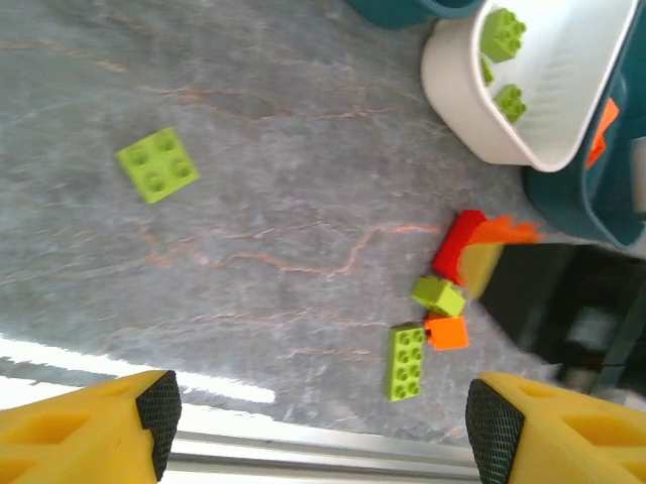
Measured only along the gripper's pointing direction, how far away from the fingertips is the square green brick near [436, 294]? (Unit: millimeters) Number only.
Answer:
212
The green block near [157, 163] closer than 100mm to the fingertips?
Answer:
no
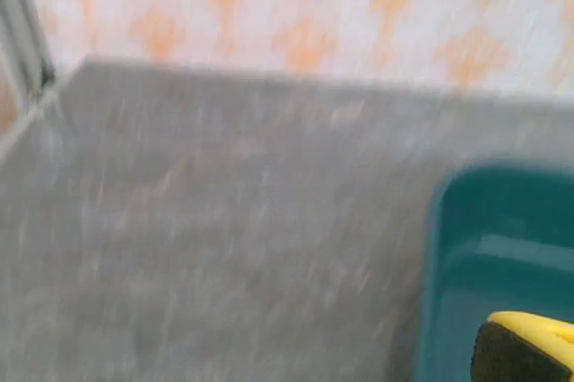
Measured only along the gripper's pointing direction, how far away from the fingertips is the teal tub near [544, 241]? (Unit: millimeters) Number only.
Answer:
196
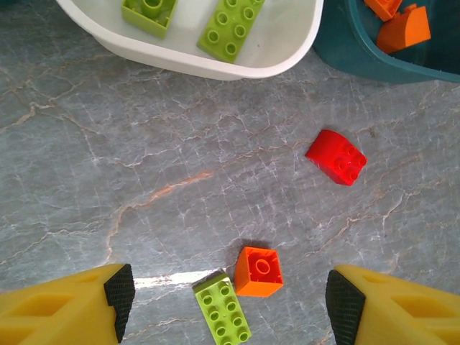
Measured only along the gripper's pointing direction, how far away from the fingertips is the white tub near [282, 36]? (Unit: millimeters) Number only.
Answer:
170
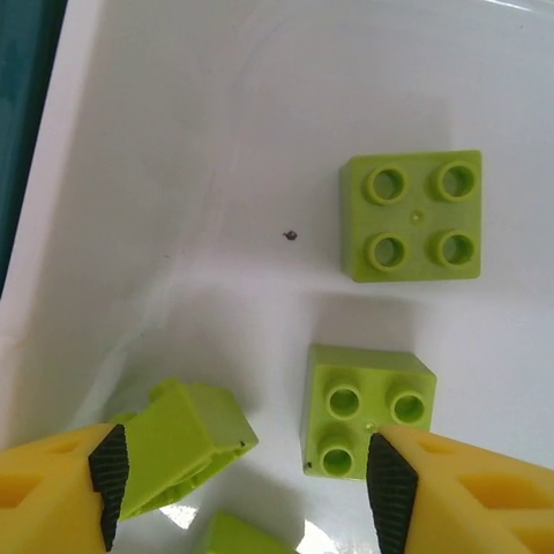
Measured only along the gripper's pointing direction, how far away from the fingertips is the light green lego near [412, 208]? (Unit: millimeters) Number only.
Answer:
39
